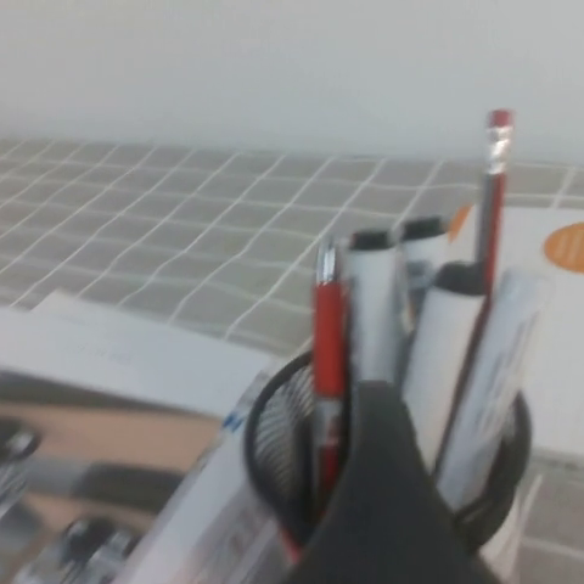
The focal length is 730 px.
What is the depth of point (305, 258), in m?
0.514
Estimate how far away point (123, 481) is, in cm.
33.9
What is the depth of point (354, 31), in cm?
57.4
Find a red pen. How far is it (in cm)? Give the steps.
Position in the image: (329, 349)
Edges: (314, 375), (346, 375)
Size in the image = 346 - 314 = 32 px
Real size ~ 1.1 cm
Depth = focal length * real size / size in the image = 730 * 1.1 / 32 = 25.1 cm
